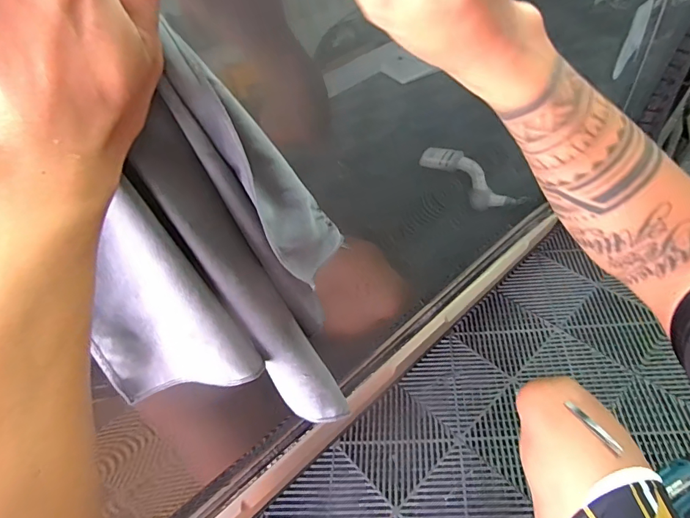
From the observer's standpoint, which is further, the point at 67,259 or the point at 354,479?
the point at 354,479

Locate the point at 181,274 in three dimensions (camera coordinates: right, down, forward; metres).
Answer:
(-0.099, 0.011, 0.270)

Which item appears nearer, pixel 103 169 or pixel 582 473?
pixel 103 169

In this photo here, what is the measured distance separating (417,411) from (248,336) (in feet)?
2.519

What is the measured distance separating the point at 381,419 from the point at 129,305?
812mm

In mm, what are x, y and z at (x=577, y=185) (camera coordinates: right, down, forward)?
(145, -45, 247)

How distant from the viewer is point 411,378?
1.036 m

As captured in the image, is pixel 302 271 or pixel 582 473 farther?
pixel 582 473

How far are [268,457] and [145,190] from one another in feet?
1.632

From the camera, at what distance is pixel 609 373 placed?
0.932 metres

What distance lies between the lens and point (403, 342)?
72.0 centimetres

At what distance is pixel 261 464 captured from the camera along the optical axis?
0.611 metres

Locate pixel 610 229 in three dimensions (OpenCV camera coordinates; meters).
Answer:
(0.174, -0.019, 0.256)

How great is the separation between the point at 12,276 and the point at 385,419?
918 millimetres

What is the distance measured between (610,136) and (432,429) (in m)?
0.847

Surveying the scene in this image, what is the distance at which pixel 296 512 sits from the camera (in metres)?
0.879

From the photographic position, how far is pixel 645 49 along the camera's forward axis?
75.2 cm

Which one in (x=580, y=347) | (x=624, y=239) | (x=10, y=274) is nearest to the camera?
(x=10, y=274)

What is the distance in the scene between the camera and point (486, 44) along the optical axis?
0.658 feet

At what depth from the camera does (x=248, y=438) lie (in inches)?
28.91

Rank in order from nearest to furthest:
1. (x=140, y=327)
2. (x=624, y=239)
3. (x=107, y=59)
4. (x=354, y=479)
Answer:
1. (x=107, y=59)
2. (x=624, y=239)
3. (x=140, y=327)
4. (x=354, y=479)

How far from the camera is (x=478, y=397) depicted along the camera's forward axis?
96.9 centimetres

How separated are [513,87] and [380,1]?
3.24 inches
